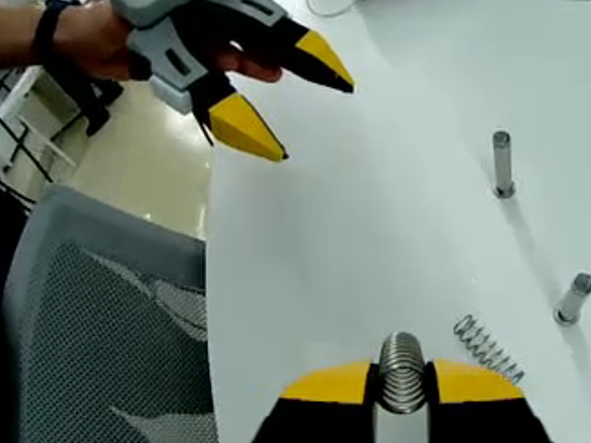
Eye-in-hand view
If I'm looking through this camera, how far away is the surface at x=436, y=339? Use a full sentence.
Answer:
Seen from the camera, the surface at x=436, y=339 lies at a depth of 21.8 cm.
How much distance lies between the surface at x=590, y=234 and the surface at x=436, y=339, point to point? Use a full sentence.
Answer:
The surface at x=436, y=339 lies at a distance from the surface at x=590, y=234 of about 12.4 cm.
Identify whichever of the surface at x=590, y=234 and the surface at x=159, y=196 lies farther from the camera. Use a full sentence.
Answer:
In this photo, of the surface at x=590, y=234 and the surface at x=159, y=196, the more distant one is the surface at x=159, y=196.
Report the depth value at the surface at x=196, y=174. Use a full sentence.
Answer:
Measured from the camera, the surface at x=196, y=174 is 181.7 cm away.
